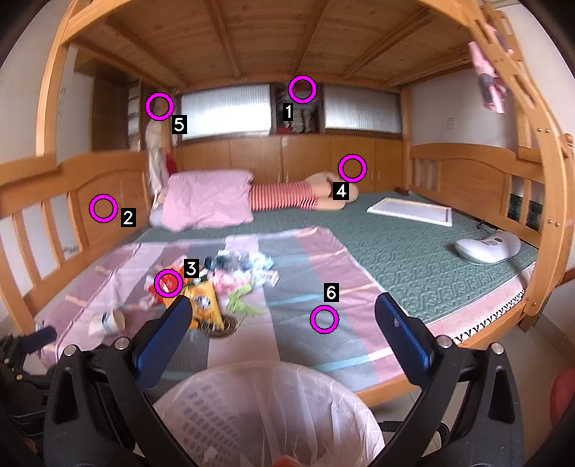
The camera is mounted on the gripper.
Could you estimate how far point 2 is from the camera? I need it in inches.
about 28.1 in

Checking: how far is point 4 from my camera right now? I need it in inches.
about 64.1 in

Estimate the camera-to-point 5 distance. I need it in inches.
about 54.4 in

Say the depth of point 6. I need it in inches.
about 16.8 in

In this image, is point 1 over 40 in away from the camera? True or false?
true

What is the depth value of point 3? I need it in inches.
about 18.5 in

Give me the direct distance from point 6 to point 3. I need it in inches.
about 14.5 in

